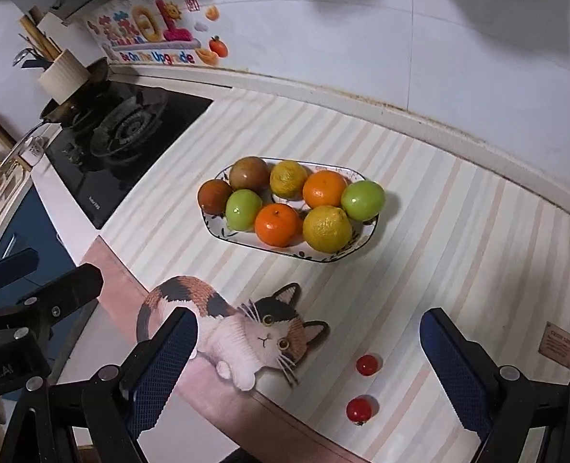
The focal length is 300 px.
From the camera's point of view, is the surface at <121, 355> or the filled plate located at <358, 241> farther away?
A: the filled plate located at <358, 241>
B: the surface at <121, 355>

B

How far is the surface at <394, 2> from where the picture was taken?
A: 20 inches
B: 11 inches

B

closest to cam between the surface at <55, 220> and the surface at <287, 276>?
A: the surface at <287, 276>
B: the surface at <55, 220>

A

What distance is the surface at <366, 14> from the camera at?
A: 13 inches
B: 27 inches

A

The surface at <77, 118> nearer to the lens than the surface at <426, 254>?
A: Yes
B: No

B

